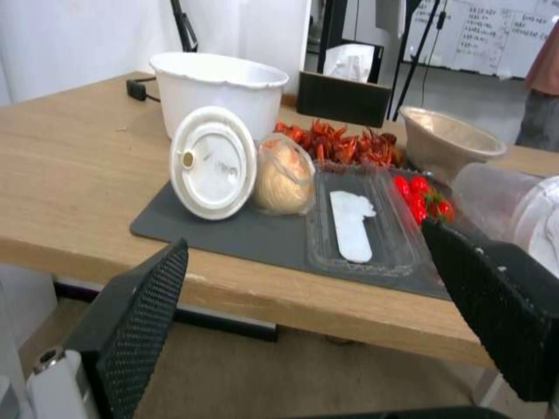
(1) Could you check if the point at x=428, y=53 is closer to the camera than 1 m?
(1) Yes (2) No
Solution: 2
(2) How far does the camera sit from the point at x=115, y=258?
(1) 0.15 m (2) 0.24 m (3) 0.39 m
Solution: 2
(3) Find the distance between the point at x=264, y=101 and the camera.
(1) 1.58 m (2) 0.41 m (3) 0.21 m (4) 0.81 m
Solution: 2
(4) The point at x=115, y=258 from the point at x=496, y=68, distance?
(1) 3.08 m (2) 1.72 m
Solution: 1
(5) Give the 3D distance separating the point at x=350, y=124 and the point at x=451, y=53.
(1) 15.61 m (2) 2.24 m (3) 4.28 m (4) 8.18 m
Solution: 2
